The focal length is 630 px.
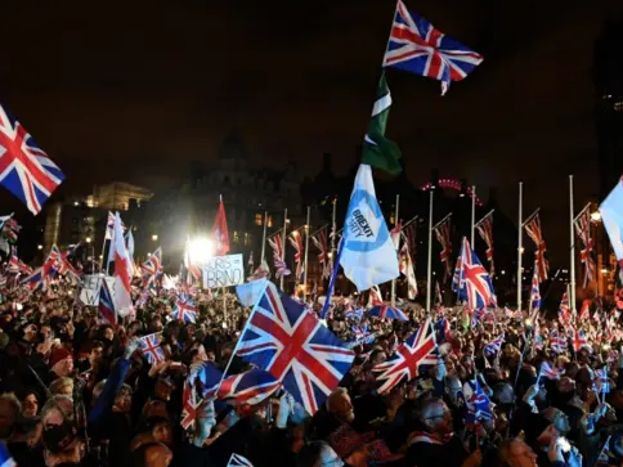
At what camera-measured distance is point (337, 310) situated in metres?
29.0

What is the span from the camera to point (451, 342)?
1466cm

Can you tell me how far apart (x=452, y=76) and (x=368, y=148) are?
2.19 m

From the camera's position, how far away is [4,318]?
15432 millimetres

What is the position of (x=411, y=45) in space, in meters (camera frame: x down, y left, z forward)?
(-2.82, -1.50, 9.28)

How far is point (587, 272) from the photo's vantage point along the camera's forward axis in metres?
27.2

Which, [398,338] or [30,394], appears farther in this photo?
[398,338]

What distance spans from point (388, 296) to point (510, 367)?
50.7m

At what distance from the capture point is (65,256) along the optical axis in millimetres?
29075

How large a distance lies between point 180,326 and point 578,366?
34.3 feet

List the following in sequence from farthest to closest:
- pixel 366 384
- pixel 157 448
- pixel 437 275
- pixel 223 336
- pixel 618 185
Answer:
pixel 437 275 > pixel 223 336 > pixel 366 384 > pixel 618 185 > pixel 157 448

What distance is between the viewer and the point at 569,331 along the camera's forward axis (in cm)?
1934

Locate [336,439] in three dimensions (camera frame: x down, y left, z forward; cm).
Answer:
(196, -24, 597)

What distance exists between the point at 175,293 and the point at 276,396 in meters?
24.5

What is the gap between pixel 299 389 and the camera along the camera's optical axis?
6329 millimetres

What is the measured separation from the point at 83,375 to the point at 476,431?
20.5ft

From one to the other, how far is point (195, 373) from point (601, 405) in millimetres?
5413

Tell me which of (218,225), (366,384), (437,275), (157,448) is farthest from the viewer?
(437,275)

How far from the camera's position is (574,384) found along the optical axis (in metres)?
9.03

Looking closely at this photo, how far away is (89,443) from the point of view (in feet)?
21.9

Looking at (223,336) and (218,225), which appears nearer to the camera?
(223,336)

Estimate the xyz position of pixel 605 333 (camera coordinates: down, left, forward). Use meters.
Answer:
(3.86, -11.30, 23.42)
